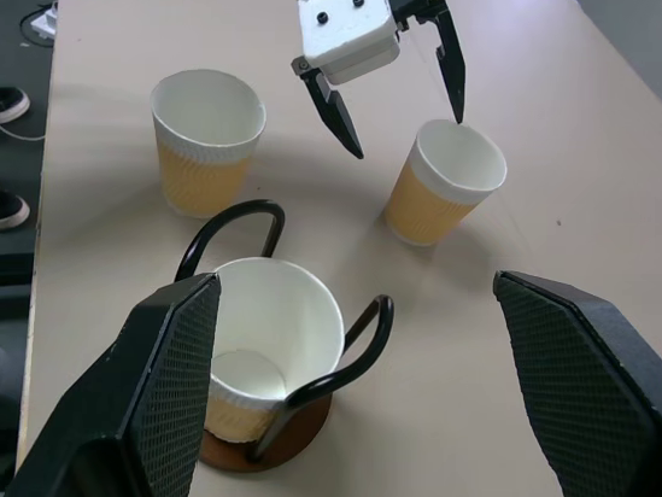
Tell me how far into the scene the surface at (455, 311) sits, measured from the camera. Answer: That's 375 mm.
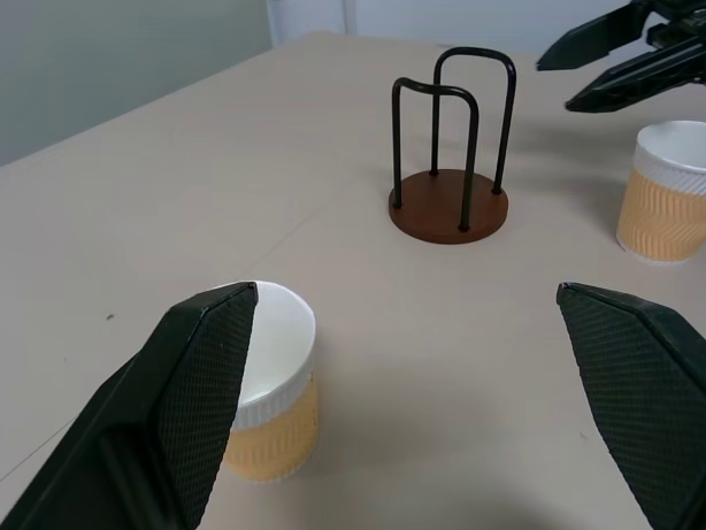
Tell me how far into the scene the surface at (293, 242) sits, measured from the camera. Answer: That's 385 mm.
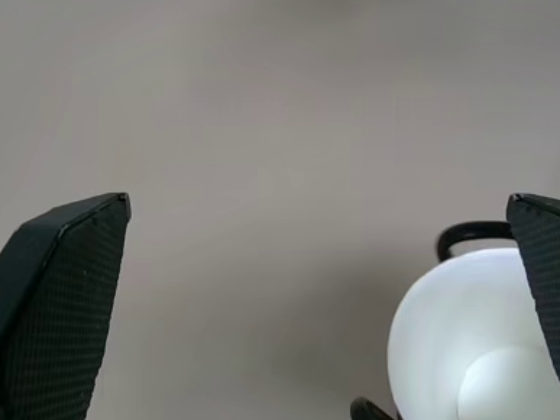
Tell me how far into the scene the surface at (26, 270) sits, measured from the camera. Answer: That's 67 mm.
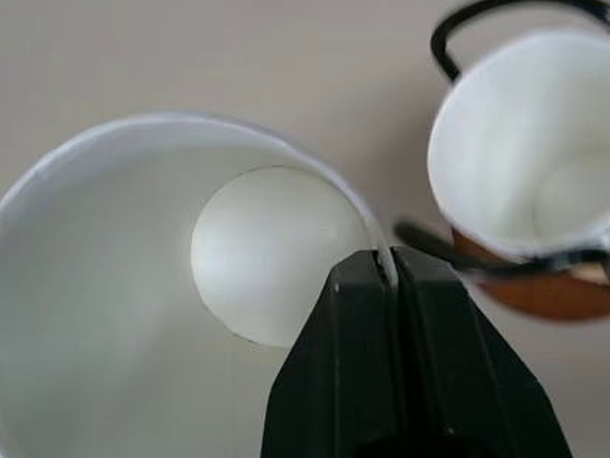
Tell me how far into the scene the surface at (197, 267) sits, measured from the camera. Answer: That's 159 mm.
